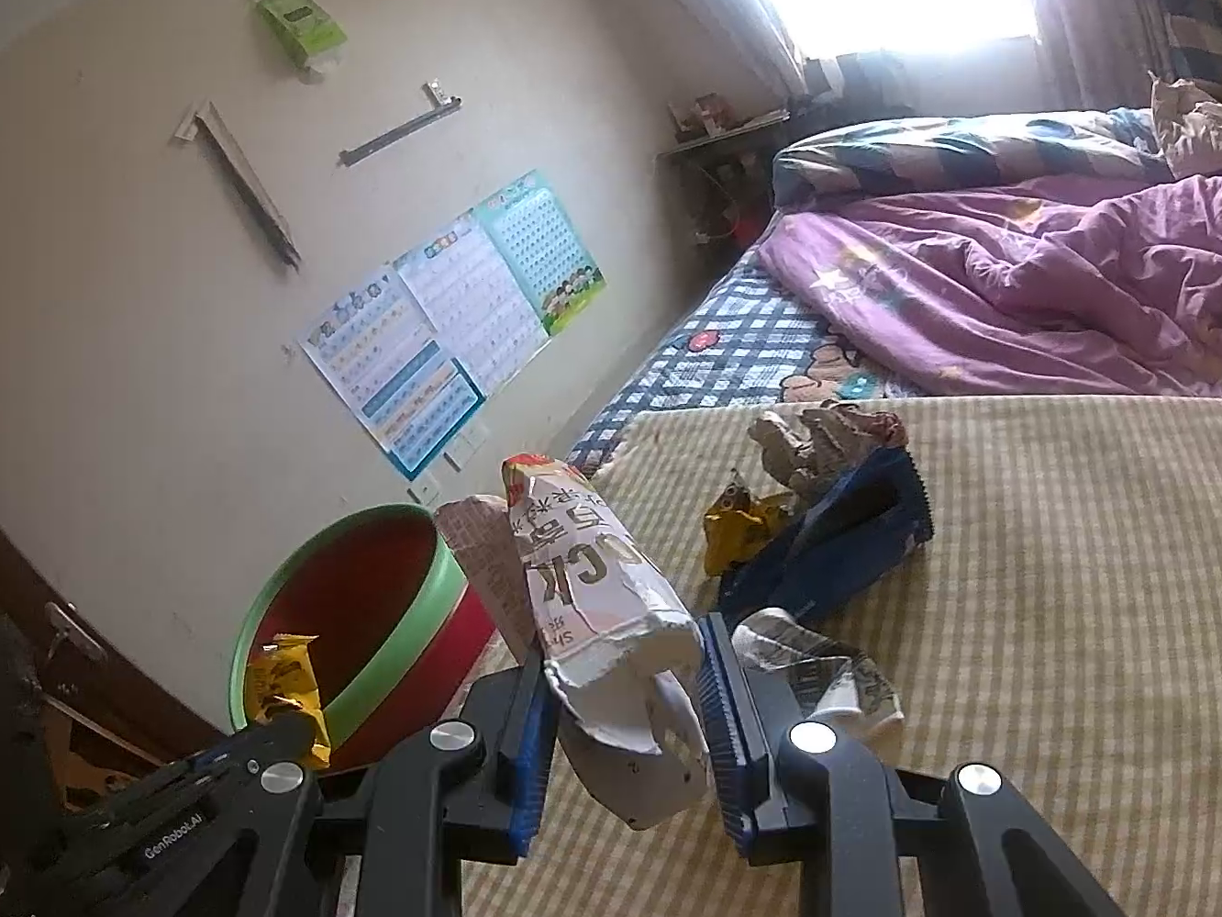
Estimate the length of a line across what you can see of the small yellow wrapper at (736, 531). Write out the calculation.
Physical size ~ 5.1 cm
Edges: (707, 577), (757, 499)
Size in pixels = sqrt((757 - 707)**2 + (577 - 499)**2) = 93 px
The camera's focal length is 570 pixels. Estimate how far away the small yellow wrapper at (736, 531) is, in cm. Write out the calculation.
Depth = focal length * physical size / size in pixels = 570 * 5.1 / 93 = 31.3 cm
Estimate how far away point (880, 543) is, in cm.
24.1
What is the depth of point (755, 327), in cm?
120.4
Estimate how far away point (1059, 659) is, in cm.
18.5
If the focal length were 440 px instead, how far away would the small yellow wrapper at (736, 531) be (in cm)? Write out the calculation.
Depth = focal length * physical size / size in pixels = 440 * 5.1 / 93 = 24.1 cm
